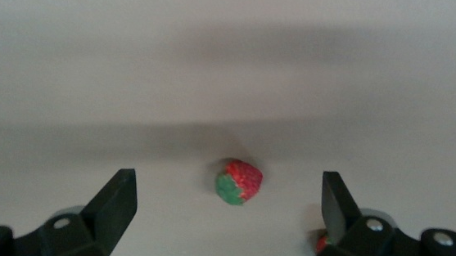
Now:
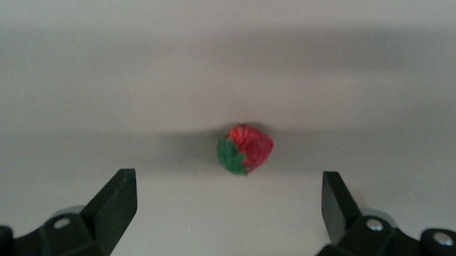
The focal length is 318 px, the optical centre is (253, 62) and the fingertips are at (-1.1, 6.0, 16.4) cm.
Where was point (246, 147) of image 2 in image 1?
[242, 182]
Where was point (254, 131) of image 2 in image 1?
[248, 167]
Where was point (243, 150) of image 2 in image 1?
[240, 184]
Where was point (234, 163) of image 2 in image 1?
[232, 196]
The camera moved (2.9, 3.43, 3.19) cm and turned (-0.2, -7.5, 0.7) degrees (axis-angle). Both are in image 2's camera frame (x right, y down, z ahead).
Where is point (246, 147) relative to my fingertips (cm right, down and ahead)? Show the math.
Same point in image 1: (242, 182)
Lens distortion: small
Without the rotation = (242, 182) rotated by (0.2, 7.5, -0.7) degrees = (285, 181)
Disparity in x = 285 − 246 = 39 px
Pixels from centre = 285 − 253 = 32 px
Depth = (focal length × move right − pixels from centre × move ahead) ÷ disparity = (318 × 2.9 − 32 × 3.19) ÷ 39 = (922.2 − 102.08) ÷ 39 = 820.12 ÷ 39 = 21.0 cm
Right of the camera = (x − centre x) × depth ÷ focal length = (246 − 253) × 21.0 ÷ 318 = -0.5 cm
Down from the camera = (y − centre y) × depth ÷ focal length = (147 − 62) × 21.0 ÷ 318 = 5.6 cm
From the fingertips = (right, down, depth) − fingertips = (-0.5, 5.6, 21.0) − (-1.1, 6.0, 16.4) = (0.6, -0.4, 4.6) cm
Would the fingertips close on that exact spot? no
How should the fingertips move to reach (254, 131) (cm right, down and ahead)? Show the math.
Same point in image 1: (248, 167)
Lens distortion: small
Without the rotation = (248, 167) rotated by (0.2, 7.5, -0.7) degrees = (291, 166)
Disparity in x = 291 − 254 = 37 px
Pixels from centre = 291 − 253 = 38 px
Depth = (focal length × move right − pixels from centre × move ahead) ÷ disparity = (318 × 2.9 − 38 × 3.19) ÷ 37 = (922.2 − 121.22) ÷ 37 = 800.98 ÷ 37 = 21.6 cm
Right of the camera = (x − centre x) × depth ÷ focal length = (254 − 253) × 21.6 ÷ 318 = 0.1 cm
Down from the camera = (y − centre y) × depth ÷ focal length = (131 − 62) × 21.6 ÷ 318 = 4.7 cm
From the fingertips = (right, down, depth) − fingertips = (0.1, 4.7, 21.6) − (-1.1, 6.0, 16.4) = (1.2, -1.3, 5.2) cm
Would the fingertips close on that exact spot? no
